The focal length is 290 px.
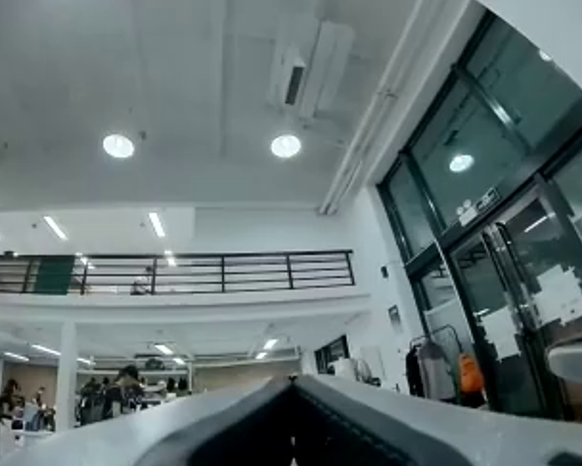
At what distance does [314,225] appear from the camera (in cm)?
589.4

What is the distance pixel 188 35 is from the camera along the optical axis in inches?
131.26

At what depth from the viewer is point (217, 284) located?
4.801 metres

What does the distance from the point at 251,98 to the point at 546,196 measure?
4.111 meters

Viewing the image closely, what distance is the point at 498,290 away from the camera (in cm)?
302.7

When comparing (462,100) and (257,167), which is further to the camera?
(257,167)

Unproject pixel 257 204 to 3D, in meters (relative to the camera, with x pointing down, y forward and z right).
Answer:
(-0.581, 5.762, -0.673)

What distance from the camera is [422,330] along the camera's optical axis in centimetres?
412.0

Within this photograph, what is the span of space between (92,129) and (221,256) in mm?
3128

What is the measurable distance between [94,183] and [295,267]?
162.28 inches

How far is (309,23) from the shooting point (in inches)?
131.37

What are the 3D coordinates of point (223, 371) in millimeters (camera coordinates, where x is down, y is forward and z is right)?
(2932, 5693, -1432)

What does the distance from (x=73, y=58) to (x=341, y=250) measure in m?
5.593

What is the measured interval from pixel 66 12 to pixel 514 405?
7294 mm

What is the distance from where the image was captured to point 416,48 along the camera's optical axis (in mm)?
3425

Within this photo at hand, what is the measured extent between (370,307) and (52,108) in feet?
21.122

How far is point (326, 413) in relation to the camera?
0.082m

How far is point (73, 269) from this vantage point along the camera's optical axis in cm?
449.3

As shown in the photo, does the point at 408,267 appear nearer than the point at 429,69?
No

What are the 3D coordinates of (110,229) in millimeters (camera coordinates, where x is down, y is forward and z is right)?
(-74, 4931, -3420)
